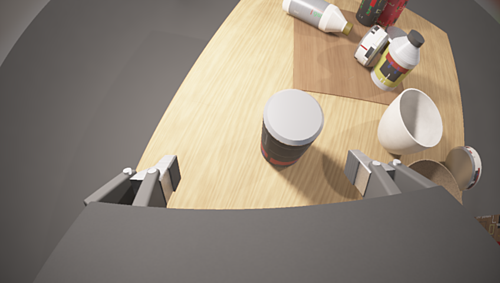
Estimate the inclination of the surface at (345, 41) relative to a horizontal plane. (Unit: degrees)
approximately 0°

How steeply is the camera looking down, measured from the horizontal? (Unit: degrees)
approximately 72°

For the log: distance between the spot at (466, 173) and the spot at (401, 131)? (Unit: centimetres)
approximately 18.8 cm

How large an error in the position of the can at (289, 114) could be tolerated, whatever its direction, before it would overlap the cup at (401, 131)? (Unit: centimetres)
approximately 13.0 cm

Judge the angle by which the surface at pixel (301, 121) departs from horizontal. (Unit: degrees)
approximately 0°

